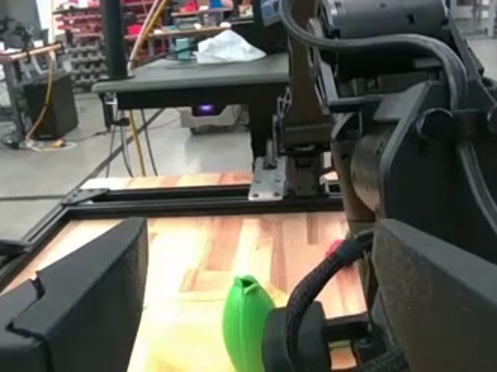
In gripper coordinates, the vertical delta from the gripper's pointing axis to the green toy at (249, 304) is 18.6 centimeters down.
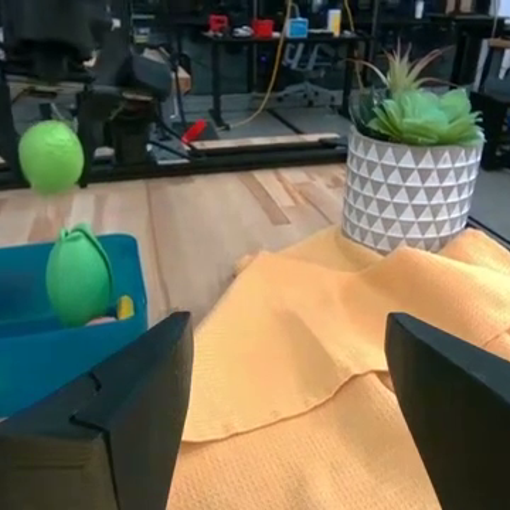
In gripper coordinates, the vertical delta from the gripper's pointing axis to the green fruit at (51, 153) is 0.8 centimeters up.
